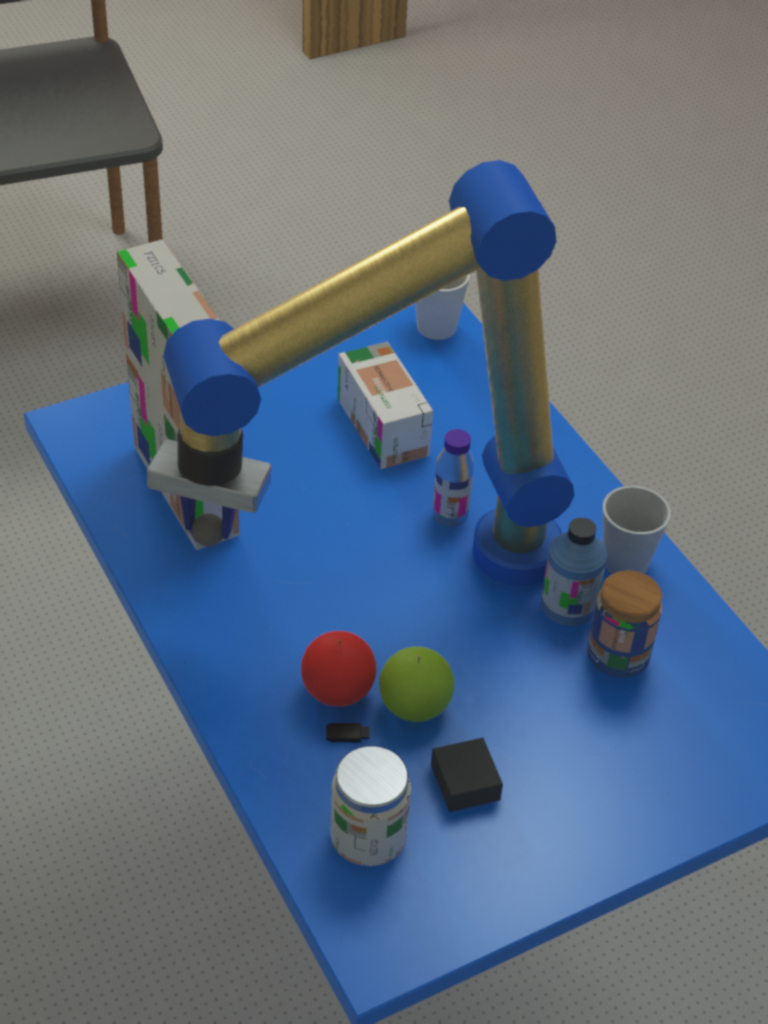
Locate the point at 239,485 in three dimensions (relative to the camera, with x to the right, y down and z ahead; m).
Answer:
(-0.146, -0.027, 1.673)

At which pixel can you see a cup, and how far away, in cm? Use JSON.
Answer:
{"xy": [633, 527], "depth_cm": 192.6}

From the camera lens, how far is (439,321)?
7.122 feet

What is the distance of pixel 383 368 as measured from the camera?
6.680 ft

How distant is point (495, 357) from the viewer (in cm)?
167.1

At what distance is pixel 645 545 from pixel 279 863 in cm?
55.5

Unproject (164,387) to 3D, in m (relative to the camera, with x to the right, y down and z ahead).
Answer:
(-0.241, -0.137, 1.815)

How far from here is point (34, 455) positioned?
3079mm

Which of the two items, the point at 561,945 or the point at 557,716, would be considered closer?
the point at 557,716

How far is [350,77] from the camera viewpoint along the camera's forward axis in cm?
405.0

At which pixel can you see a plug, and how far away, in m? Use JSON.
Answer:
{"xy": [346, 732], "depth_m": 1.730}

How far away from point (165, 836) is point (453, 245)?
1.280 meters

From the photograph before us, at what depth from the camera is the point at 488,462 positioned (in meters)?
1.840

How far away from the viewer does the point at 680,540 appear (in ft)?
9.817

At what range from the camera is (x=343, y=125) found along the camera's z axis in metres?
3.900

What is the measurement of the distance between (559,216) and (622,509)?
1.890m

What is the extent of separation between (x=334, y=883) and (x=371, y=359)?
27.68 inches

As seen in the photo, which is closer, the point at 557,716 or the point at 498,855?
the point at 498,855
